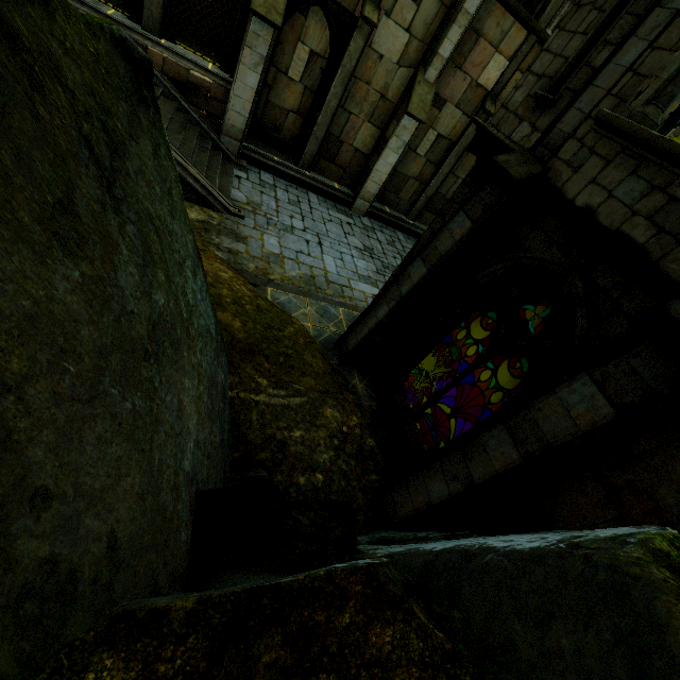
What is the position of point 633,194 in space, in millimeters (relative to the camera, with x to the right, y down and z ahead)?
(3561, -1758, 4121)

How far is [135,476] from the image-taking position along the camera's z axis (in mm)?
1543

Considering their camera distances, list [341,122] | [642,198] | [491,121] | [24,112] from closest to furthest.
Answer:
1. [24,112]
2. [642,198]
3. [491,121]
4. [341,122]

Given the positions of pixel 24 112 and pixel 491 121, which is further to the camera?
pixel 491 121

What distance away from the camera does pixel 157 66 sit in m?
10.9

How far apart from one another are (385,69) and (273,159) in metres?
5.36

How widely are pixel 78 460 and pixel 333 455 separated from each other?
16.5 ft

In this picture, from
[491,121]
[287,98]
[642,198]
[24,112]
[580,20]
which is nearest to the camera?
[24,112]

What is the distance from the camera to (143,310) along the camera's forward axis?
1.82m

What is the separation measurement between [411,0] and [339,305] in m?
10.8

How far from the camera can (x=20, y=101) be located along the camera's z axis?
114 cm

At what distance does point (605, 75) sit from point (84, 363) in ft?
22.8

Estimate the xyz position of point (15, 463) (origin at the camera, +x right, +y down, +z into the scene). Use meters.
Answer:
(-0.91, 0.35, 0.95)

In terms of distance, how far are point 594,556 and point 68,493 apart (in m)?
2.06

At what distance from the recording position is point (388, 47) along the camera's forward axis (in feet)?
40.5

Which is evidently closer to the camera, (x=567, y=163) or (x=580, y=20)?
(x=567, y=163)

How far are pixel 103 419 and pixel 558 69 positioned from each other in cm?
778

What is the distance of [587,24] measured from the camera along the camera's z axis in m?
5.27

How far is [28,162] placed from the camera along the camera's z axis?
112cm

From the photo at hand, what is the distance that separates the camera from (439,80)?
1338cm

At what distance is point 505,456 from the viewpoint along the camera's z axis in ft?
13.7

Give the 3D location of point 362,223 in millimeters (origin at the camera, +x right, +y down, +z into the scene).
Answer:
(1045, -5320, 15547)

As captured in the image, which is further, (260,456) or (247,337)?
(247,337)
